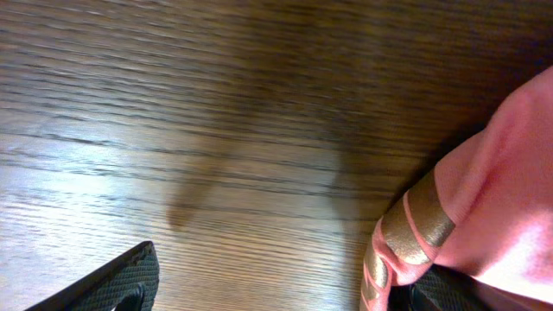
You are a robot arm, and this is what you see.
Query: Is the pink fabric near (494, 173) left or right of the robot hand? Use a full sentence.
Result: From the hand's current position, the pink fabric near (494, 173) is to the right.
